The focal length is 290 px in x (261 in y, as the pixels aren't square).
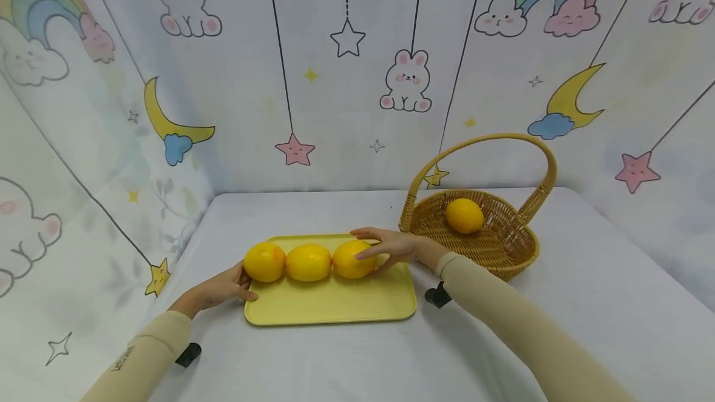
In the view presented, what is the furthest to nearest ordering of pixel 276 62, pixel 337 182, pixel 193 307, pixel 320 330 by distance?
1. pixel 337 182
2. pixel 276 62
3. pixel 320 330
4. pixel 193 307

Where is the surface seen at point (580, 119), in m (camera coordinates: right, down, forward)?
(0.550, -0.225, 0.724)

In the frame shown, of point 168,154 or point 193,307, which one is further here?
point 168,154

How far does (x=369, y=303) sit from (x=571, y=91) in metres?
0.684

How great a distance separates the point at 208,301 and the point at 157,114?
1.433 feet

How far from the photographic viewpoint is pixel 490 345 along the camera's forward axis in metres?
0.467

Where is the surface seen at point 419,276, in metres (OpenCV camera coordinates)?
(0.122, 0.164, 0.566)

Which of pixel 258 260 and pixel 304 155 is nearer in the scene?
pixel 258 260

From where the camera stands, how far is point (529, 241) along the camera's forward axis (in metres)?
0.565

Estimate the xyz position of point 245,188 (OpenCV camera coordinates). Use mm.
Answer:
(-315, -40, 792)

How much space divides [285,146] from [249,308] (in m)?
0.427

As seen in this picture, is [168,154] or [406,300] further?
[168,154]

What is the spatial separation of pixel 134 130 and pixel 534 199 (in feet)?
2.474

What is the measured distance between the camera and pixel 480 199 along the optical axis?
2.247ft

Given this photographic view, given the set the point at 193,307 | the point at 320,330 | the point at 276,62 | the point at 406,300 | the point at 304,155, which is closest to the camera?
the point at 193,307

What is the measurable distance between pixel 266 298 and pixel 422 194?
0.417 m

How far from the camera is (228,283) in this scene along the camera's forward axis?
470 millimetres

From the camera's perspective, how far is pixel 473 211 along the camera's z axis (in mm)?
643

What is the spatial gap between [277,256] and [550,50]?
716mm

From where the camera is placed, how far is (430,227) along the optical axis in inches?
26.75

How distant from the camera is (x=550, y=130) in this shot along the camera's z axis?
0.737 metres

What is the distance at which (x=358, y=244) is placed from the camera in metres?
0.561

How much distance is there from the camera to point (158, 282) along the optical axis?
1.750 feet
